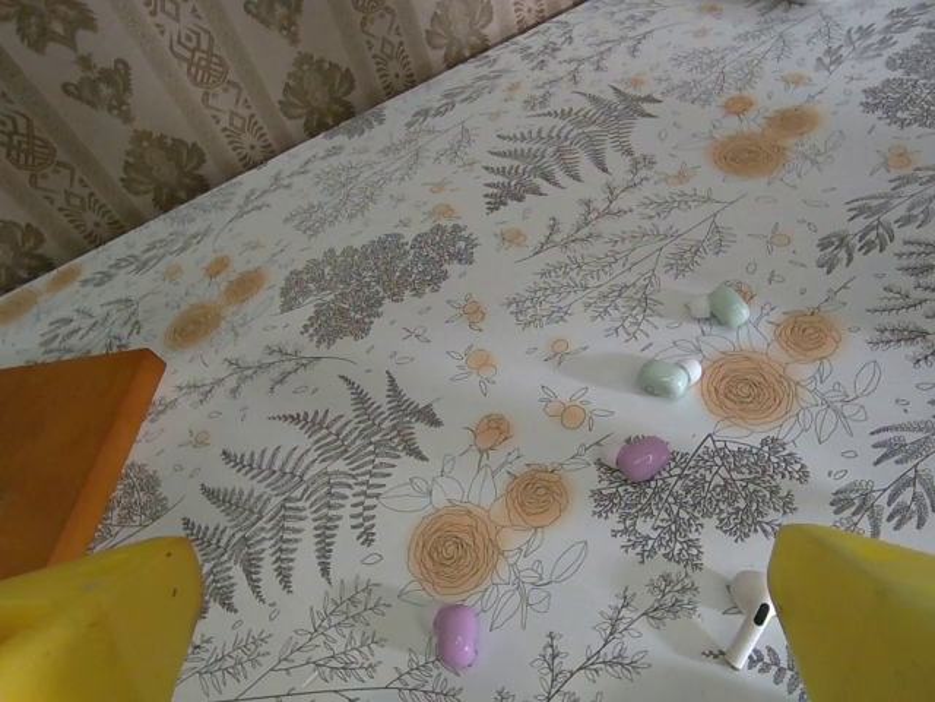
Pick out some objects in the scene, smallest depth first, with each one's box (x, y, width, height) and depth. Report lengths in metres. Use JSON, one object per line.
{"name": "white earbud", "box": [725, 570, 51, 100], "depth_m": 0.205}
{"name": "purple earbud", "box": [434, 604, 45, 64], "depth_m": 0.209}
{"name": "purple earbud", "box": [602, 436, 69, 47], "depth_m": 0.232}
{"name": "mint green earbud", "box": [638, 358, 63, 41], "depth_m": 0.254}
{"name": "mint green earbud", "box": [688, 285, 61, 43], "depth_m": 0.271}
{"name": "brown wooden board", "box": [0, 350, 165, 229], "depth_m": 0.313}

